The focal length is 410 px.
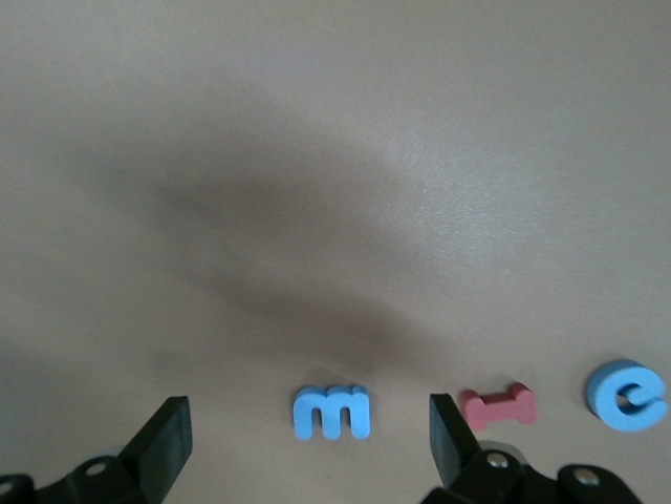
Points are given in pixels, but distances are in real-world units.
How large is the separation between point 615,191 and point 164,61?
0.206 meters

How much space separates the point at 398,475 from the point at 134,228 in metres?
0.177

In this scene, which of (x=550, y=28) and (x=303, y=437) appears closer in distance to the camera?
(x=550, y=28)

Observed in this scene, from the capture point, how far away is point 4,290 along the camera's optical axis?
0.194 m

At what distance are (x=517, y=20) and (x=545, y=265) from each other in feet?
0.345

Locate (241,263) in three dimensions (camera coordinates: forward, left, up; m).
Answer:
(0.188, 0.045, -0.004)

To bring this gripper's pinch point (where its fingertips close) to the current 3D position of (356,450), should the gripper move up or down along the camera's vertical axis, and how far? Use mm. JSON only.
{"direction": "down", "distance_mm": 39}

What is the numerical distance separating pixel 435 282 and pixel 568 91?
0.099 metres

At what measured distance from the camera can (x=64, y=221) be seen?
0.614 ft

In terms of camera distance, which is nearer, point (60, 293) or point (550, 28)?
point (550, 28)

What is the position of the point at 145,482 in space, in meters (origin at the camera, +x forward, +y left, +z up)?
(0.113, 0.054, -0.064)

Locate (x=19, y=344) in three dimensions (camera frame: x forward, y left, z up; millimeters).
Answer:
(198, 157, -45)

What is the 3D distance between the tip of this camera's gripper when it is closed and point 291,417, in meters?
0.044

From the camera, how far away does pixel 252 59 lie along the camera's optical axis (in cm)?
17.3

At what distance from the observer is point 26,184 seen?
18.5 centimetres

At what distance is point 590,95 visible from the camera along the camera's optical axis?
17.1 cm

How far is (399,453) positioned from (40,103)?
0.235 m

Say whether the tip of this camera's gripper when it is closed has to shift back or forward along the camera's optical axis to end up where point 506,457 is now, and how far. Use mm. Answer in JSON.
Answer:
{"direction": "back", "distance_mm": 60}

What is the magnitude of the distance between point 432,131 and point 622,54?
0.275ft

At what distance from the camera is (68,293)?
0.193 meters

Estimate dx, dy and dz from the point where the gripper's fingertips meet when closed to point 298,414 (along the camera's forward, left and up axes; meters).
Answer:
(0.029, 0.008, -0.016)

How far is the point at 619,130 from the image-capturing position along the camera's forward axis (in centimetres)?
17.3

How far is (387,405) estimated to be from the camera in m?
0.198

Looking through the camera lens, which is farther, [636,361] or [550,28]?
[636,361]

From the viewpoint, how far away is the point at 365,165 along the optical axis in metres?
0.179
